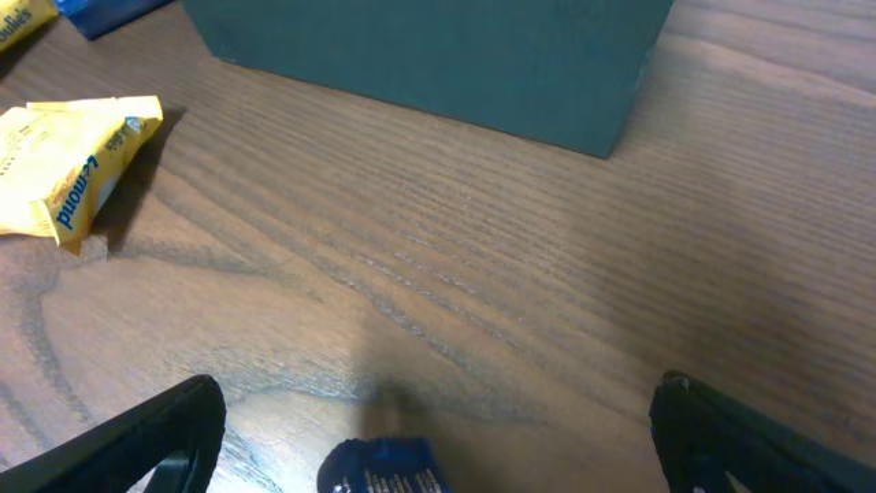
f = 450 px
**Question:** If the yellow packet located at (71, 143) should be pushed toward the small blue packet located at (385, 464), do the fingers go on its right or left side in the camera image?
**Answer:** Left.

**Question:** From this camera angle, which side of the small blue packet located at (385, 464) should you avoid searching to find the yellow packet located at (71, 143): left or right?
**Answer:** Right.

